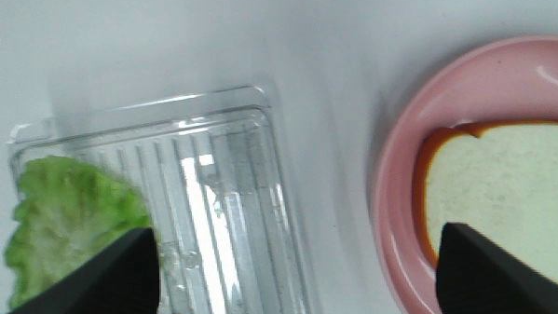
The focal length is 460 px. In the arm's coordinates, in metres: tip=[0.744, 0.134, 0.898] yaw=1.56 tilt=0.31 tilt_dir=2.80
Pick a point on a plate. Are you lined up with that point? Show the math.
Plate: at (520, 77)
Where the gripper would land: (263, 167)
Gap right in the image ≈ 0.159 m
Gap up in the image ≈ 0.060 m
Image right, in the arm's axes = (cos(yaw), sin(yaw)) = (cos(1.56), sin(1.56)) = (0.011, 1.000)
Image up, in the arm's axes = (-sin(yaw), cos(yaw)) = (-1.000, 0.011)
Move = gap right × image right + gap up × image up = 0.159 × (0.011, 1.000) + 0.060 × (-1.000, 0.011) = (-0.058, 0.160) m
Target = tip + move = (0.744, 0.134) + (-0.058, 0.160) = (0.686, 0.294) m
Length of the move = √((-0.058)² + 0.160²) = 0.170 m
Lined up (within 0.02 m)? 0.170 ≥ 0.02, so no
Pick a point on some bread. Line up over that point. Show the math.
Bread: at (514, 180)
Where the gripper would land: (263, 167)
Gap right in the image ≈ 0.146 m
Gap up in the image ≈ -0.002 m
Image right, in the arm's axes = (cos(yaw), sin(yaw)) = (cos(1.56), sin(1.56)) = (0.011, 1.000)
Image up, in the arm's axes = (-sin(yaw), cos(yaw)) = (-1.000, 0.011)
Move = gap right × image right + gap up × image up = 0.146 × (0.011, 1.000) + (-0.002) × (-1.000, 0.011) = (0.004, 0.146) m
Target = tip + move = (0.744, 0.134) + (0.004, 0.146) = (0.748, 0.280) m
Length of the move = √(0.004² + 0.146²) = 0.146 m
Lined up to begin with (within 0.02 m)? 0.146 ≥ 0.02, so no
